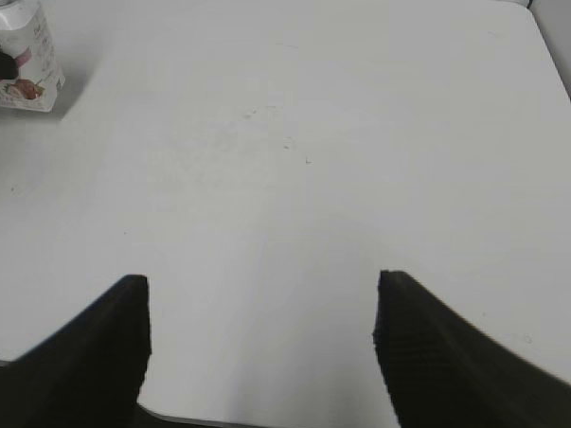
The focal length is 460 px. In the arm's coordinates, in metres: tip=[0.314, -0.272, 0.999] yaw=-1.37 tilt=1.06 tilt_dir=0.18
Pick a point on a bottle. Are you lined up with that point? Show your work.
Bottle: at (30, 57)
Going straight down, the gripper lands: below the picture
Error right in the picture ~ -0.200 m
Error up in the picture ~ 0.312 m
Picture right, in the arm's axes = (cos(yaw), sin(yaw)) = (cos(-1.37), sin(-1.37)) = (0.199, -0.980)
Picture up, in the arm's axes = (-sin(yaw), cos(yaw)) = (0.980, 0.199)
Move = error right * picture right + error up * picture up = -0.200 * (0.199, -0.980) + 0.312 * (0.980, 0.199) = (0.266, 0.258) m
Target = tip + move = (0.314, -0.272) + (0.266, 0.258) = (0.580, -0.014) m
Distance to move = sqrt(0.266**2 + 0.258**2) = 0.371 m
Lined up (within 0.02 m)? 0.371 >= 0.02, so no
